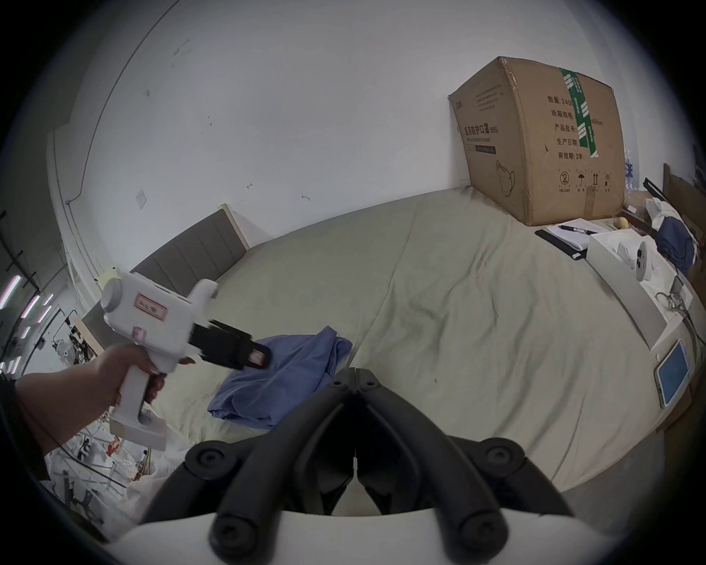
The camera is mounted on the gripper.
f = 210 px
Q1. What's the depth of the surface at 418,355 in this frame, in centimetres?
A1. 29.3 cm

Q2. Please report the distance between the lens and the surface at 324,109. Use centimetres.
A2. 83.6 cm

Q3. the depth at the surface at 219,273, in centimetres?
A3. 111.2 cm

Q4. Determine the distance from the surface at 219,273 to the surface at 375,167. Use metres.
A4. 1.089 m

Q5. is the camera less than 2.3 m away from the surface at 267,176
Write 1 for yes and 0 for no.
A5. 1

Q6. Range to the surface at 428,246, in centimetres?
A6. 54.1 cm

